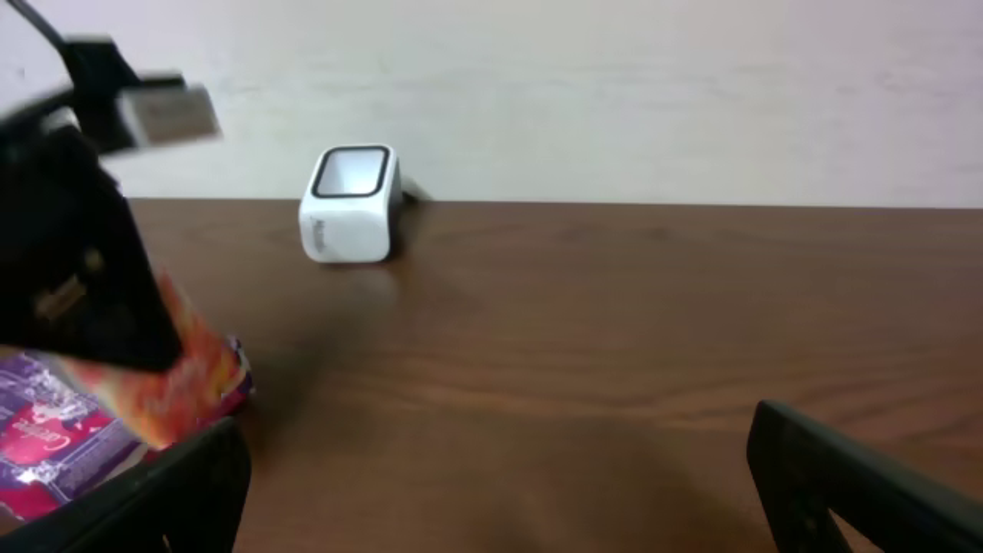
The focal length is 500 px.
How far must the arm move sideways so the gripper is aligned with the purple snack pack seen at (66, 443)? About 21 cm to the left.
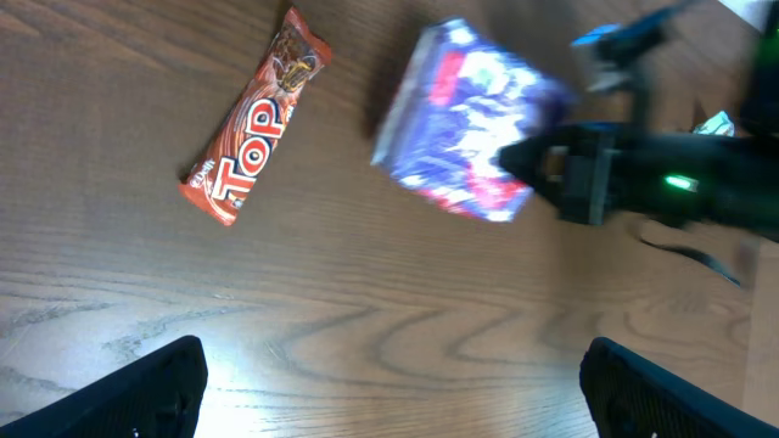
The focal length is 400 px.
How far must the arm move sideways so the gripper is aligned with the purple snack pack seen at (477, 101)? About 7 cm to the right.
